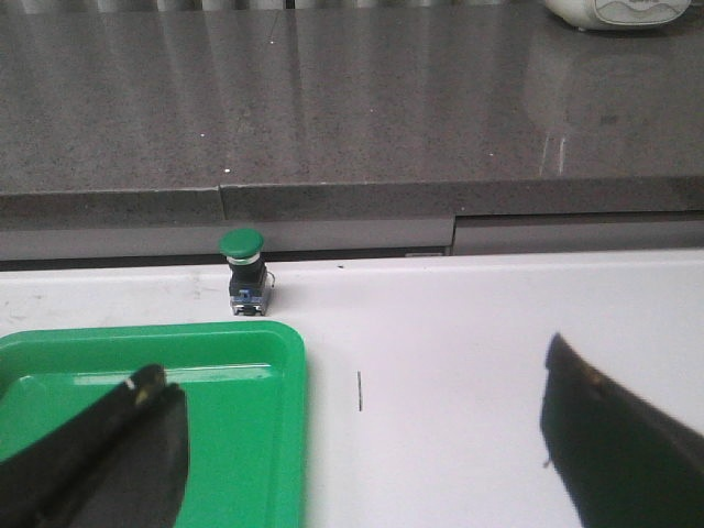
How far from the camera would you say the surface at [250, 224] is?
Estimated at 21.3 in.

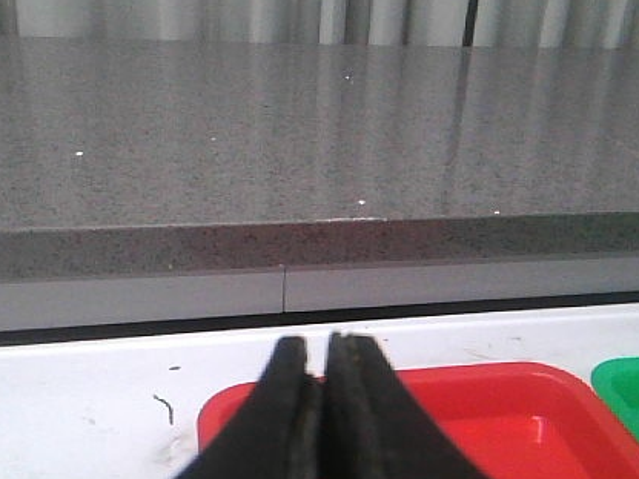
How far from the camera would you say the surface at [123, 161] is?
Estimated at 26.7 in.

